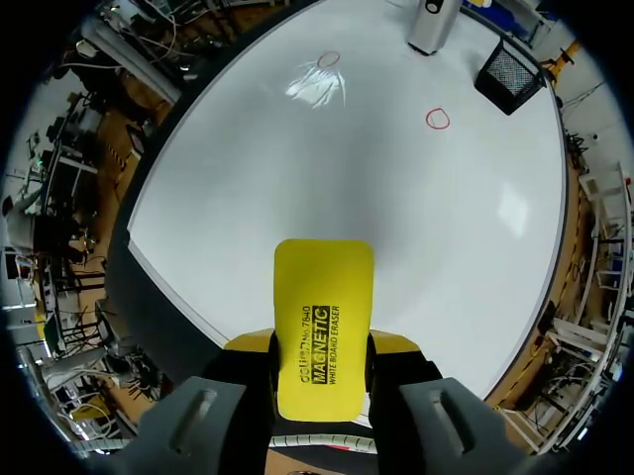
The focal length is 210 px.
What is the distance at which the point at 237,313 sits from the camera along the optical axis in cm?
19.9

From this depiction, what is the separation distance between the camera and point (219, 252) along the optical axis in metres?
0.204

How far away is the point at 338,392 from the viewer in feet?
0.284

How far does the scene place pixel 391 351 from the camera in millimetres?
79

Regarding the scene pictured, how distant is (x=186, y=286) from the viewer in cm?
20.7

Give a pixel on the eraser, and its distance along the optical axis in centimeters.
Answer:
[322, 317], 9.1 centimeters

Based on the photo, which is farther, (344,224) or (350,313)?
(344,224)

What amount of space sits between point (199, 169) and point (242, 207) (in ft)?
0.279

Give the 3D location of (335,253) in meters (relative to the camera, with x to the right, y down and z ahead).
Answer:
(0.006, 0.005, 0.094)

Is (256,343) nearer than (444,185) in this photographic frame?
Yes

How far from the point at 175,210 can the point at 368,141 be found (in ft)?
0.787

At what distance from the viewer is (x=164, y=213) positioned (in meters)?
0.216

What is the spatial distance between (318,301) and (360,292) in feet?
0.063

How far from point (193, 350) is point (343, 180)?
0.273 m

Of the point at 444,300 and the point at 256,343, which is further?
the point at 444,300

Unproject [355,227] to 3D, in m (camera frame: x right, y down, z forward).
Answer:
(0.030, -0.014, 0.190)

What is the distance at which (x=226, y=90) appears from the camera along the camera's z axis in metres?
0.216

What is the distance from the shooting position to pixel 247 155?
0.205 meters
